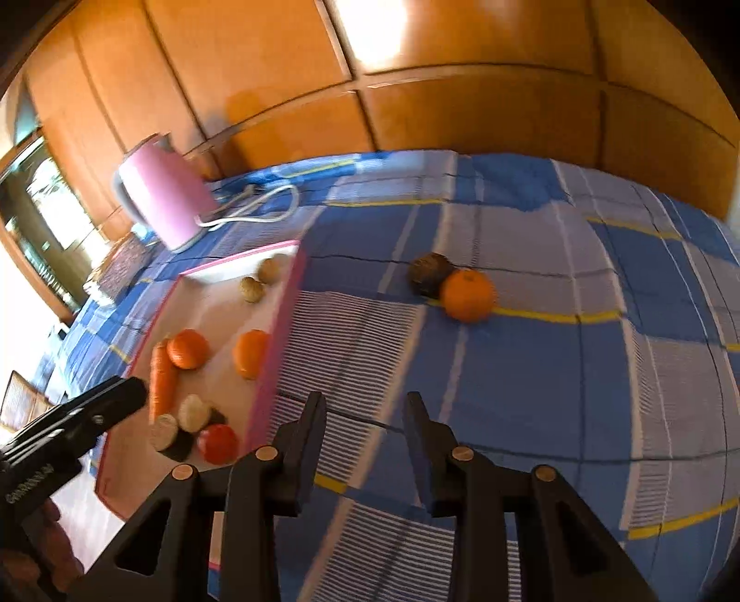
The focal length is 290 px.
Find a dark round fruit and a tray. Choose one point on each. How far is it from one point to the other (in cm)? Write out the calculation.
Dark round fruit: at (428, 274), depth ≈ 22.1 cm
Tray: at (277, 324), depth ≈ 21.9 cm
Gap across the image ≈ 12.6 cm
Depth gap = 22.1 - 21.9 = 0.2 cm
Straight-line distance = √(gap across the image² + depth gap²) = √(12.6² + 0.2²) = 12.6 cm
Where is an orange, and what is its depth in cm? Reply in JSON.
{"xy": [467, 294], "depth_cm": 19.0}
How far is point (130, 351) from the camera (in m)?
0.309
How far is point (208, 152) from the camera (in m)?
0.506
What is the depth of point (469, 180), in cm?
30.8
